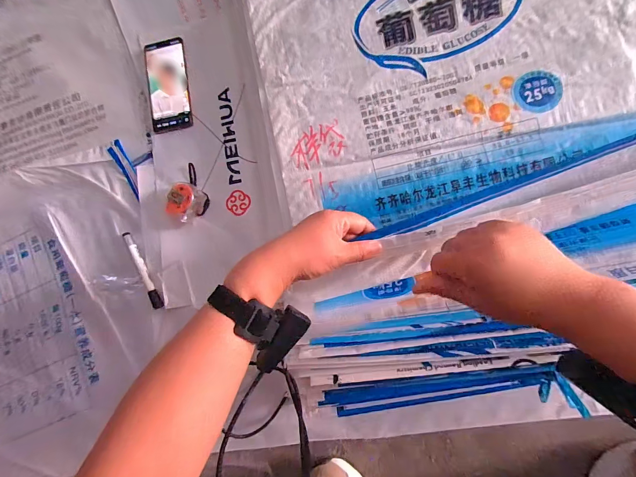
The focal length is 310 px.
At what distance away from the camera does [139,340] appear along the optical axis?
53.7 cm

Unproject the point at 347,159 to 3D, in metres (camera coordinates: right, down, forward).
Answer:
(0.044, -0.118, 0.466)

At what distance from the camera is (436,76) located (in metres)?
0.463

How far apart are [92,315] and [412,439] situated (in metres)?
0.577

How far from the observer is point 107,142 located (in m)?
0.578

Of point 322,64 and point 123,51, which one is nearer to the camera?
point 322,64

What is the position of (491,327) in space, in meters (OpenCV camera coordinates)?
(0.193, 0.099, 0.348)

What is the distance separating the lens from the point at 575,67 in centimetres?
42.9

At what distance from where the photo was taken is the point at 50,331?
56.9 centimetres

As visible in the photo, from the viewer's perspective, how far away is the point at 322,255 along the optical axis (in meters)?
0.323

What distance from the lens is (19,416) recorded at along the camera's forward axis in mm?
560

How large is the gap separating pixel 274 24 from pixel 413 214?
37.0cm

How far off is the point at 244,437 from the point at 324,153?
442mm

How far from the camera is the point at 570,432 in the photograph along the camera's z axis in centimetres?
44.0

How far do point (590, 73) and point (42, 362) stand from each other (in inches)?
38.85

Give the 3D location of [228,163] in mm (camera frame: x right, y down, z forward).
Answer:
(-156, -130, 545)

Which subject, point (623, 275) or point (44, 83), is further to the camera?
point (44, 83)

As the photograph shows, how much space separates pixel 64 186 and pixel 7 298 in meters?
0.234

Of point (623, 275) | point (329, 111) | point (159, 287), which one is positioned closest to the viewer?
point (623, 275)

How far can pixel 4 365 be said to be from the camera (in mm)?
586

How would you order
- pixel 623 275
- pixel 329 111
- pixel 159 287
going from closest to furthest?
pixel 623 275
pixel 329 111
pixel 159 287

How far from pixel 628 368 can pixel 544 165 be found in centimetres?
29.4

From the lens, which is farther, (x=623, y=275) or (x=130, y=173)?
(x=130, y=173)
